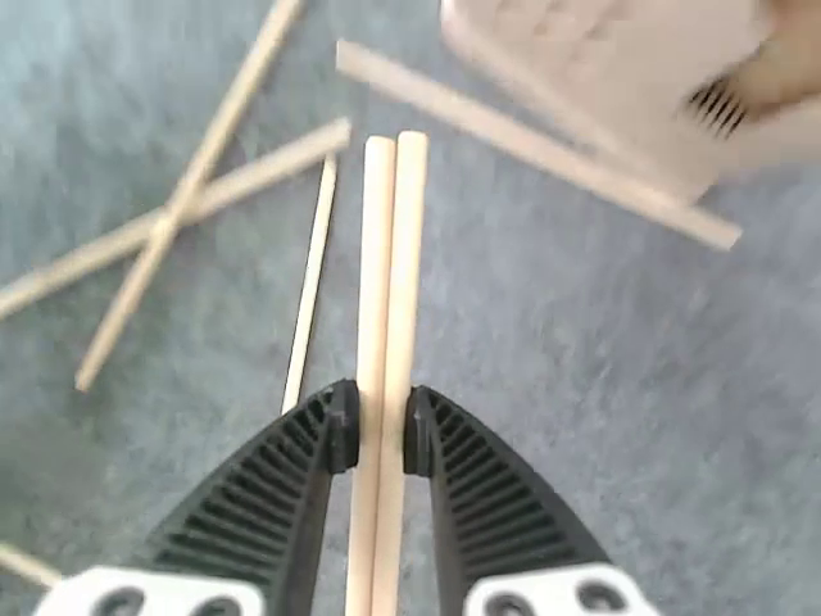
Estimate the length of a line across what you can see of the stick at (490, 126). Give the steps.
Actual size: about 19.3 cm
Edges: (338, 53), (732, 243)
Size in the image = sqrt((732 - 338)^2 + (243 - 53)^2) = 437 px
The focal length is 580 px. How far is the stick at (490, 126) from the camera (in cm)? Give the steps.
Depth = focal length * actual size / size in the image = 580 * 19.3 / 437 = 25.6 cm
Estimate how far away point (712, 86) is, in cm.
17.8
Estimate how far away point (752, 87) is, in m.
0.17
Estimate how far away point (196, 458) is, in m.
0.24
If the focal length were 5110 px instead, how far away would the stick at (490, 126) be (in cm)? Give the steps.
Depth = focal length * actual size / size in the image = 5110 * 19.3 / 437 = 225.7 cm
